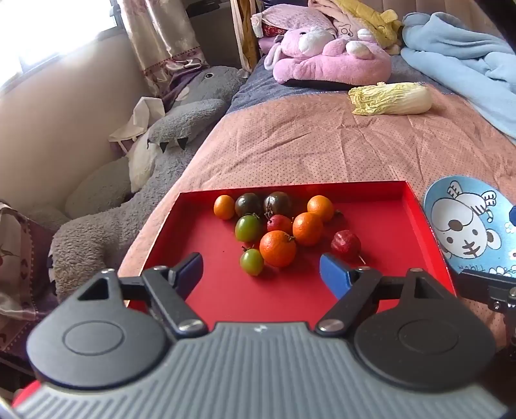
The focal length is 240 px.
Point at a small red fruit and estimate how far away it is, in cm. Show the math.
Pixel: (282, 223)
Endpoints: (267, 221), (291, 226)
Apparent size = sqrt((291 - 267)^2 + (226 - 221)^2) = 25 px
Physical size ≈ 2.9 cm
Distance from the camera = focal length * physical size / apparent size = 240 * 2.9 / 25 = 27.8 cm
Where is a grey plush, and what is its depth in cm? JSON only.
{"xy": [103, 191], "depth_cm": 82.2}
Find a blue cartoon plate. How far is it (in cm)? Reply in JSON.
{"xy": [466, 213], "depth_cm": 26.3}
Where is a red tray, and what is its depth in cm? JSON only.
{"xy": [384, 213], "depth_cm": 29.4}
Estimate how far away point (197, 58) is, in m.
1.26
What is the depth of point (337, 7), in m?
0.95
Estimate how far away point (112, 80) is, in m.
1.04
